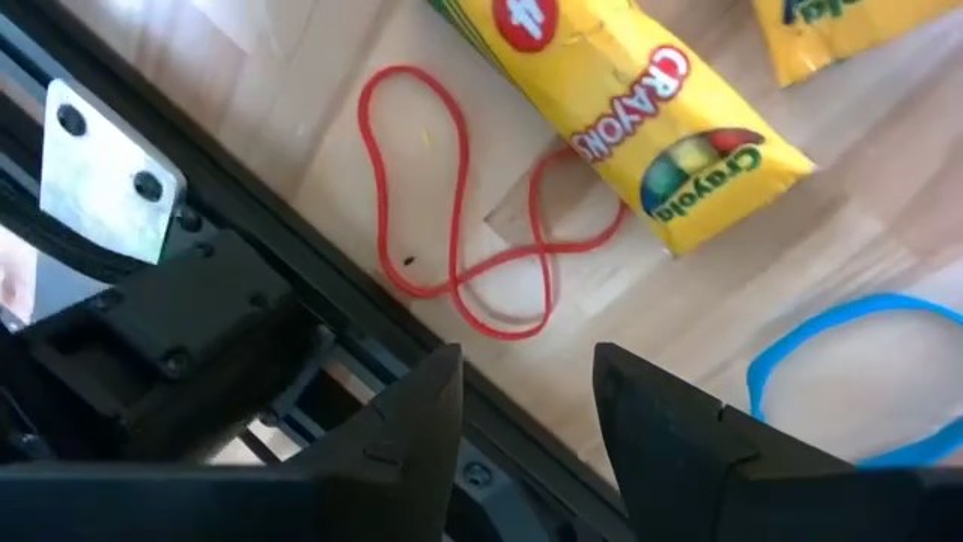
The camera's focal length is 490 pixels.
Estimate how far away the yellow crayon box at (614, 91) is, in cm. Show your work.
Actual size ≈ 2.9 cm
Edges: (565, 140), (673, 35)
Size in pixels = √((673 − 565)² + (140 − 35)²) = 151 px
Distance from the camera = focal length × actual size ÷ size in pixels = 490 × 2.9 ÷ 151 = 9.4 cm
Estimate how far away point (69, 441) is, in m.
0.101
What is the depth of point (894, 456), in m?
0.130
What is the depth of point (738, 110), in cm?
9.2
